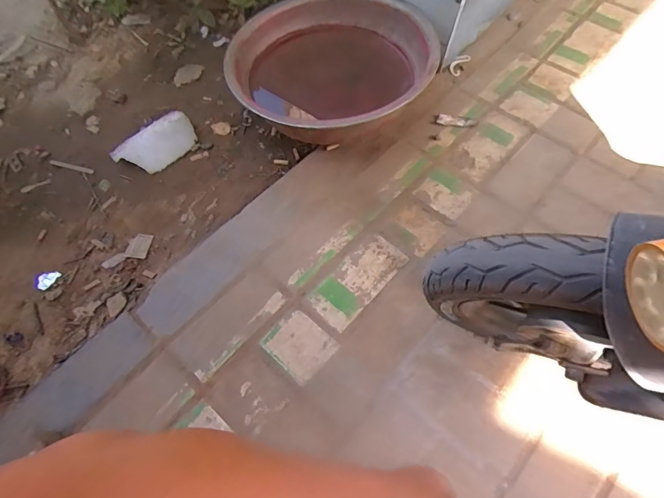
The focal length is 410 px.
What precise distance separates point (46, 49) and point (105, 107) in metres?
0.325

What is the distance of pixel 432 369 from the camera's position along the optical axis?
634 mm

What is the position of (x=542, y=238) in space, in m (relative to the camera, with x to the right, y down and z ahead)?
(0.187, -0.009, 0.369)

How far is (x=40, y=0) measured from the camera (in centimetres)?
116.2

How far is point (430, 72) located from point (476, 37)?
1.148 feet

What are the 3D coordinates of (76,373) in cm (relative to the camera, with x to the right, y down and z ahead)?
(-40.2, 19.6, 63.7)

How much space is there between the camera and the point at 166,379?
621 mm

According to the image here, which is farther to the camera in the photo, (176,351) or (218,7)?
(218,7)

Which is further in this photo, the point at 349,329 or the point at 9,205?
the point at 9,205

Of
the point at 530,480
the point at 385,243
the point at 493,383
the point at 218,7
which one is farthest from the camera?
the point at 218,7

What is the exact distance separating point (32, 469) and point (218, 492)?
4.25 inches

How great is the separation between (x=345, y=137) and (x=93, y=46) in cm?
73.3

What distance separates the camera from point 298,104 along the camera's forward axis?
3.020ft

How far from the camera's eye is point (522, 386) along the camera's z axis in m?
0.620

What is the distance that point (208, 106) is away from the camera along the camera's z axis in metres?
0.916

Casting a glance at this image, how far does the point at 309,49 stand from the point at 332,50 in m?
0.051

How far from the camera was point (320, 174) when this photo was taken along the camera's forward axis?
788 mm

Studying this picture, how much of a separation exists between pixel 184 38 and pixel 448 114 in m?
0.656

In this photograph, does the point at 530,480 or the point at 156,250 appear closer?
the point at 530,480

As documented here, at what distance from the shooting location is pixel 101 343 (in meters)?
0.656

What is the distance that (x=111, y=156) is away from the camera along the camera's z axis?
82.7cm

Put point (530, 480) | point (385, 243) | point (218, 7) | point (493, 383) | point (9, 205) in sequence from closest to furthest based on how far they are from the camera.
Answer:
point (530, 480), point (493, 383), point (385, 243), point (9, 205), point (218, 7)

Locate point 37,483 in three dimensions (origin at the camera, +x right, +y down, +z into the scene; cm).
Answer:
(-14.6, 11.6, 20.0)
